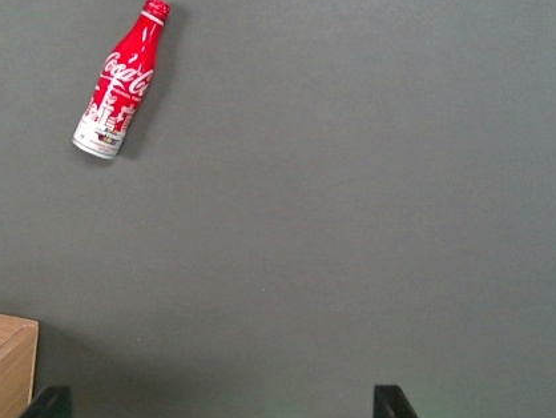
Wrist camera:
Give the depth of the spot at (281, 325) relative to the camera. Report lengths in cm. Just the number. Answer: 67.7
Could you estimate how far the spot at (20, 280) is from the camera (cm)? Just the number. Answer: 64.7
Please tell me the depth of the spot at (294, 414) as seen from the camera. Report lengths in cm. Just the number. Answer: 70.1
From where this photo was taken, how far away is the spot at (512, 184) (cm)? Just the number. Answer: 66.2
